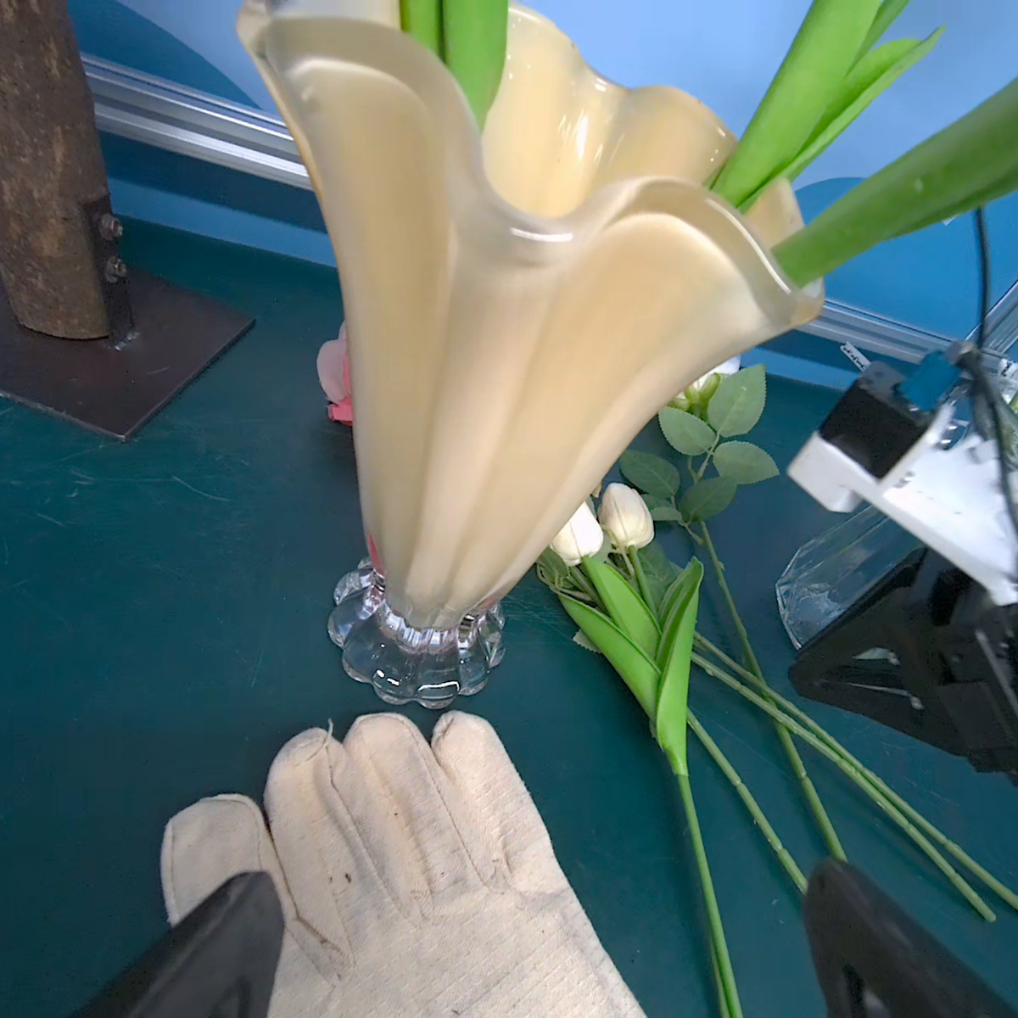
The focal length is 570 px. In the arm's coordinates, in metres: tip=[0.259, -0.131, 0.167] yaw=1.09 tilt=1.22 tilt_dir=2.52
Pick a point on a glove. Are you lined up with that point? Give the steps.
Glove: pixel (434, 917)
Where the gripper would land if lowered vertically: (400, 982)
Offset right in the picture ≈ 0.010 m
Offset up in the picture ≈ 0.019 m
Picture right, in the arm's axes = (cos(yaw), sin(yaw)) = (cos(1.09), sin(1.09)) = (0.462, 0.887)
Picture up, in the arm's axes = (-sin(yaw), cos(yaw)) = (-0.887, 0.462)
Move = offset right × picture right + offset up × picture up = 0.010 × (0.462, 0.887) + 0.019 × (-0.887, 0.462) = (-0.012, 0.018) m
Target = tip + move = (0.259, -0.131) + (-0.012, 0.018) = (0.247, -0.113) m
Distance to move = √((-0.012)² + 0.018²) = 0.022 m
Lined up (within 0.02 m)? 0.022 ≥ 0.02, so no
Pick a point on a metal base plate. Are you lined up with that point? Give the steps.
Metal base plate: pixel (101, 383)
Where the gripper would land if lowered vertically: (400, 982)
Offset right in the picture ≈ -0.201 m
Offset up in the picture ≈ 0.243 m
Picture right, in the arm's axes = (cos(yaw), sin(yaw)) = (cos(1.09), sin(1.09)) = (0.462, 0.887)
Picture up, in the arm's axes = (-sin(yaw), cos(yaw)) = (-0.887, 0.462)
Move = offset right × picture right + offset up × picture up = -0.201 × (0.462, 0.887) + 0.243 × (-0.887, 0.462) = (-0.308, -0.066) m
Target = tip + move = (0.259, -0.131) + (-0.308, -0.066) = (-0.049, -0.197) m
Distance to move = √((-0.308)² + (-0.066)²) = 0.315 m
Lined up (within 0.02 m)? 0.315 ≥ 0.02, so no
